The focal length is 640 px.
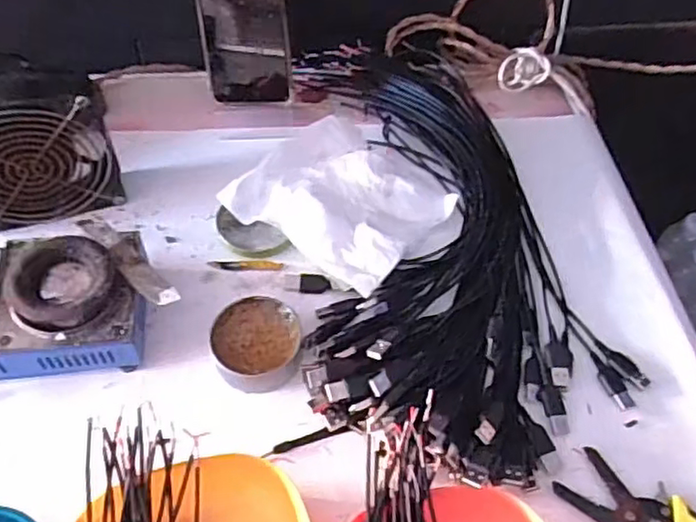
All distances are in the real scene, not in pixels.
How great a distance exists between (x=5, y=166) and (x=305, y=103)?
0.872ft

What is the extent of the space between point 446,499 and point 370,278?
0.535ft

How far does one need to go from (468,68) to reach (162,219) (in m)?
0.340

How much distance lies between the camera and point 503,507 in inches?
15.70

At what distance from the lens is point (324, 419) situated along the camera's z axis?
0.436 metres

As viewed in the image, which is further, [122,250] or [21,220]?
[21,220]

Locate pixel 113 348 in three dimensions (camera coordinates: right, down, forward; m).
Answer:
(-0.156, 0.059, 0.433)

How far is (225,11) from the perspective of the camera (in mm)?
564

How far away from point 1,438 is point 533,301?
39.2cm

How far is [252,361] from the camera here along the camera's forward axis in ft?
1.506

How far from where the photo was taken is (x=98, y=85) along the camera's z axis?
612 mm

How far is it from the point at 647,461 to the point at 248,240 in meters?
0.338

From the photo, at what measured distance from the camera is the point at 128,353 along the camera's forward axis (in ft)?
1.449

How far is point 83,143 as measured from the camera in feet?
1.631

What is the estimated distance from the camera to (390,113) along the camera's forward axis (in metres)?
0.607

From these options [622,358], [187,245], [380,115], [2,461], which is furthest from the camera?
[380,115]

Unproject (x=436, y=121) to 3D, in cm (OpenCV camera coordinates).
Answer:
(8.0, -12.7, 58.1)

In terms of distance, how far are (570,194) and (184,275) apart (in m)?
0.341

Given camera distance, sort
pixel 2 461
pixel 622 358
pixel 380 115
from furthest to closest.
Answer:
pixel 380 115, pixel 622 358, pixel 2 461

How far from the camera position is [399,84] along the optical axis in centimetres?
60.7

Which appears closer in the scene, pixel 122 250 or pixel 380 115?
pixel 122 250

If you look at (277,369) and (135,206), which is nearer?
(277,369)

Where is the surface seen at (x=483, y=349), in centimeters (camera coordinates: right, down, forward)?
(9.9, 6.5, 46.8)
